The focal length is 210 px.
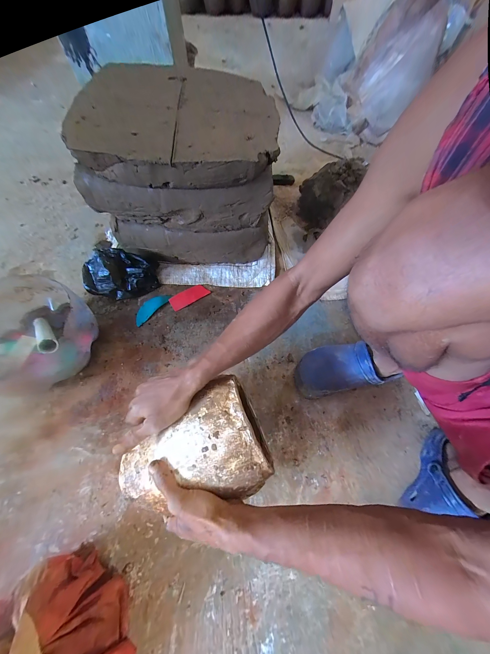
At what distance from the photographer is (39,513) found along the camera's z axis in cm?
38.5

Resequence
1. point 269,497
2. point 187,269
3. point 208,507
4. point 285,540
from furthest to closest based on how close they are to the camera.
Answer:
point 187,269, point 269,497, point 208,507, point 285,540

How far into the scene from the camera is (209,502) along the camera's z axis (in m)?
0.279

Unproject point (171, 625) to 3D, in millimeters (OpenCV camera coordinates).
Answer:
(-116, 470, 337)

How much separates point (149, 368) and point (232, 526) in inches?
14.21

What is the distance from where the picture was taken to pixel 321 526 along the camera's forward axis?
0.770ft

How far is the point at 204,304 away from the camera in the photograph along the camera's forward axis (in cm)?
59.2

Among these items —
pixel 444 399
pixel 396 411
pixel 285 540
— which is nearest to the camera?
pixel 285 540

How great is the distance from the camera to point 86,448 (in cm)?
43.2

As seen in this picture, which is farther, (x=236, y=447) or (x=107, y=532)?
(x=107, y=532)

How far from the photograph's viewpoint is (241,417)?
0.306m

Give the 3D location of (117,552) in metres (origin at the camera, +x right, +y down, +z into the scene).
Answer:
(-0.219, 0.389, 0.370)

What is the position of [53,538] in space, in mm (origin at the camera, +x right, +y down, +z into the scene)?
(-332, 367, 372)

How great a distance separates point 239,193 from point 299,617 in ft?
2.461

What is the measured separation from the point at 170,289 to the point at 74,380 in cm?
31.4

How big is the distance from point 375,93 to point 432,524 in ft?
4.482

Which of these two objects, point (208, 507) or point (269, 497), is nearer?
point (208, 507)

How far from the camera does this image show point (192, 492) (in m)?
0.287

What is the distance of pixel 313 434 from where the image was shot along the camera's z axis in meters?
0.466

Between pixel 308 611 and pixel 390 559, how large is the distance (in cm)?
28.6

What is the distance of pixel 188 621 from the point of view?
0.340 m

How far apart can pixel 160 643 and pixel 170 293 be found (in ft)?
2.122
